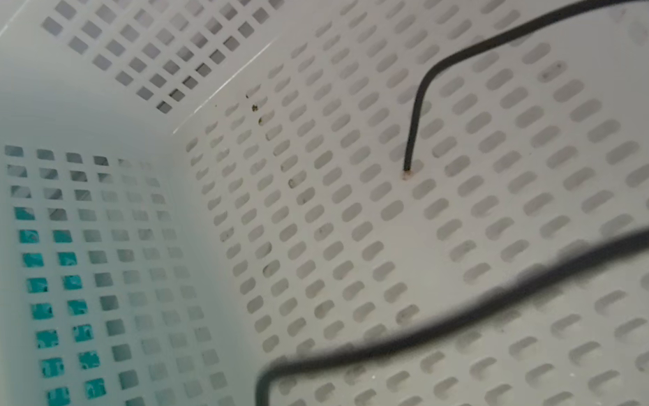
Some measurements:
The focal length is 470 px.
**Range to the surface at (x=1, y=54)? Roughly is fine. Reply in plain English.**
Roughly 20 centimeters from the viewpoint.

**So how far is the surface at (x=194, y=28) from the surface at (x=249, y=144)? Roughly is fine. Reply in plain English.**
6 centimeters or so.

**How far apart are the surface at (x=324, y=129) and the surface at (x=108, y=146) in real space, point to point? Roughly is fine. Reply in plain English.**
That's roughly 11 centimeters.

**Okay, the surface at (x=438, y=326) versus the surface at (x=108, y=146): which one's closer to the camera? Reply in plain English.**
The surface at (x=438, y=326), I think.

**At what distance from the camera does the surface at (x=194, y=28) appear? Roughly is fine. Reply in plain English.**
Depth: 23 centimeters.

